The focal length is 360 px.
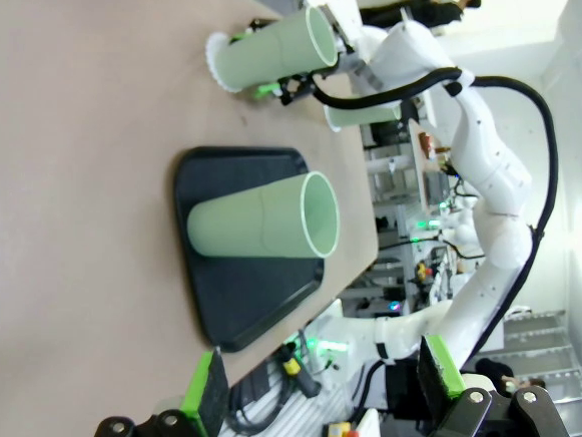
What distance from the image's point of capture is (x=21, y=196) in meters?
0.245

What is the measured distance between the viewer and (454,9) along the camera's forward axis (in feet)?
8.872

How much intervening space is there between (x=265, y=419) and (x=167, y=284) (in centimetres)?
50.7

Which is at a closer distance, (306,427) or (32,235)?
(32,235)

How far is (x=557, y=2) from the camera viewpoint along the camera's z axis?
2746 mm

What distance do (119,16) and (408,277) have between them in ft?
6.870

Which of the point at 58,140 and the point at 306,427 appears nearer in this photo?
the point at 58,140

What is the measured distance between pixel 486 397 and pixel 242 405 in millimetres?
664

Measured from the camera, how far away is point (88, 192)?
12.09 inches

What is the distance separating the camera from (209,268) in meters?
0.440

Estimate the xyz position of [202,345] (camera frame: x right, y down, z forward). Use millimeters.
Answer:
(-107, 153, 413)

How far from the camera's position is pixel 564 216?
12.795 feet

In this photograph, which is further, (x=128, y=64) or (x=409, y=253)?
(x=409, y=253)

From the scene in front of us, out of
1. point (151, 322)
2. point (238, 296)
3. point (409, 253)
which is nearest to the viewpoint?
point (151, 322)

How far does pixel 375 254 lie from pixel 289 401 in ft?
1.521

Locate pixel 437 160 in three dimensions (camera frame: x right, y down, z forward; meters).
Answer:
(0.968, -0.382, 2.261)

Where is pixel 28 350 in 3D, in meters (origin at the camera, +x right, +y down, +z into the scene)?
(-0.218, 0.109, 0.231)

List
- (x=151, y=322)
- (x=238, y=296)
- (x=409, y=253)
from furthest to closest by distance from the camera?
1. (x=409, y=253)
2. (x=238, y=296)
3. (x=151, y=322)

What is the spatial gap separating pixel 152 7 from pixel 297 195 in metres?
0.311

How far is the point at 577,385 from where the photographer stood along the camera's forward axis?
3359 millimetres

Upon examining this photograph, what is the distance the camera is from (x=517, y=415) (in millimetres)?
78

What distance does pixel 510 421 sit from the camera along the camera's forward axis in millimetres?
77

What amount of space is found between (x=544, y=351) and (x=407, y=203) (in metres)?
3.543
